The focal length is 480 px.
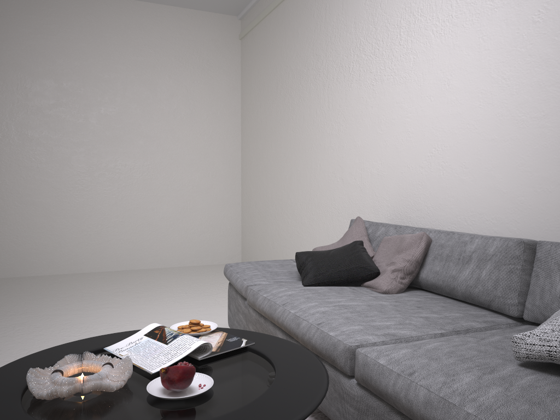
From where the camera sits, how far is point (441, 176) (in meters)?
2.89

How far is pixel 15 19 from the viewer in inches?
207

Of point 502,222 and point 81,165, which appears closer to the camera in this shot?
point 502,222

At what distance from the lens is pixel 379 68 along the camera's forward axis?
3.45 m

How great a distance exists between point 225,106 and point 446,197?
4.06 m

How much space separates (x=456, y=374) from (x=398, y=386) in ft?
0.53

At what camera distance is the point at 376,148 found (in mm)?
3508

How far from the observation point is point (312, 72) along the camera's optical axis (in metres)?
4.43

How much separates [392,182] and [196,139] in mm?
3458

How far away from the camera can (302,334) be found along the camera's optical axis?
1932 mm

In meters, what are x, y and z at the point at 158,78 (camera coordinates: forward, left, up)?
(5.90, 1.71, 1.61)

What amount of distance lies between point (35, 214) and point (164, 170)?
150 cm

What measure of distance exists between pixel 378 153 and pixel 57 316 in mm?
2693

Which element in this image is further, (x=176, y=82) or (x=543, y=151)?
(x=176, y=82)

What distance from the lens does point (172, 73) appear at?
5962mm

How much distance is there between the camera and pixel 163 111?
5.93 meters

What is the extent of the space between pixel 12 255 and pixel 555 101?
541 cm

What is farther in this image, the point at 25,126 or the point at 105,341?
the point at 25,126

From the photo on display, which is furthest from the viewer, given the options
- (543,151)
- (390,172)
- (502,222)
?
(390,172)

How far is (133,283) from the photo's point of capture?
16.5 feet

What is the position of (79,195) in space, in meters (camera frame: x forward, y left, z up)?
(5.58, 2.53, 0.17)

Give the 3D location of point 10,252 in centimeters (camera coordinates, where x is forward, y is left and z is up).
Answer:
(531, 316, -46)

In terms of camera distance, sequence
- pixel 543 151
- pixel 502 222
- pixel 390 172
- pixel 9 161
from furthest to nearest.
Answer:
1. pixel 9 161
2. pixel 390 172
3. pixel 502 222
4. pixel 543 151
